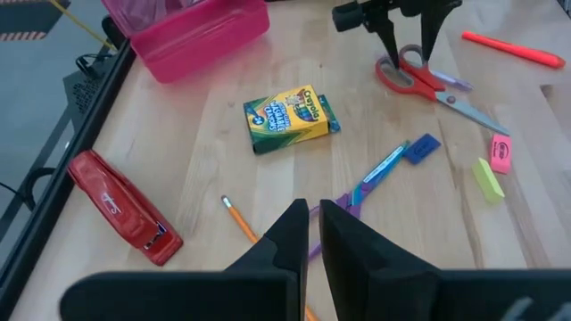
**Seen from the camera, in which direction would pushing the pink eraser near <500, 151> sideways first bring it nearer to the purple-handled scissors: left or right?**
Left

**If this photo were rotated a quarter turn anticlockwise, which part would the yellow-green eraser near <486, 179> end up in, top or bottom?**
Top

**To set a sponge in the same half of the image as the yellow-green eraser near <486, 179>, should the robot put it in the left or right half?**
Right

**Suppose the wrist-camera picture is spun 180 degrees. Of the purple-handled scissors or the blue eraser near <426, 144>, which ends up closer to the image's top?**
The purple-handled scissors

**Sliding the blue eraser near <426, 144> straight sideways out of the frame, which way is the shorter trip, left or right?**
Right

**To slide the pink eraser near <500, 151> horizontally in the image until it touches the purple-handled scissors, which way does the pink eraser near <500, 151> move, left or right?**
Left

